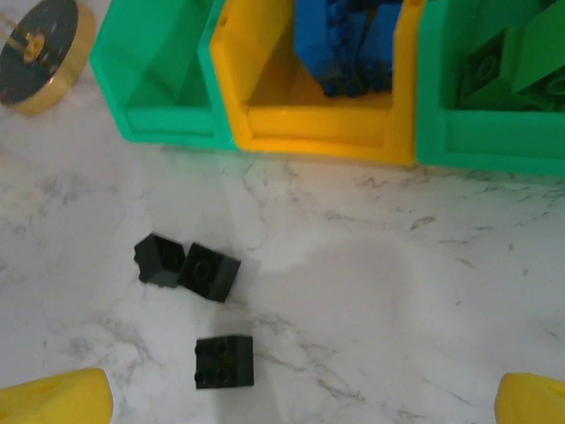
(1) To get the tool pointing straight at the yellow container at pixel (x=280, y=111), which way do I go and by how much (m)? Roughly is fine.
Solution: left 0.02, up 0.04
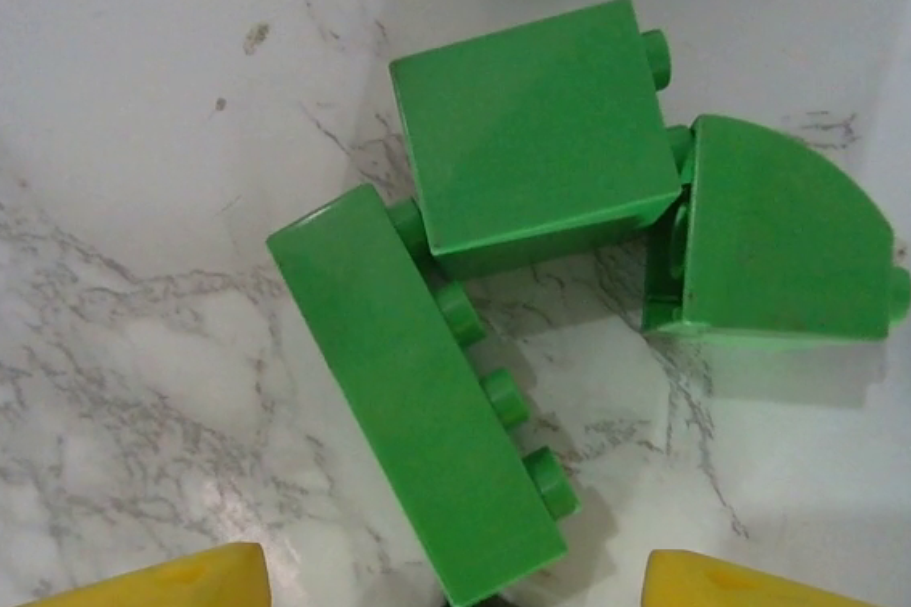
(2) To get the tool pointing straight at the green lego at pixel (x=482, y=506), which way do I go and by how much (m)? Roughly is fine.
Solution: right 0.00, up 0.01
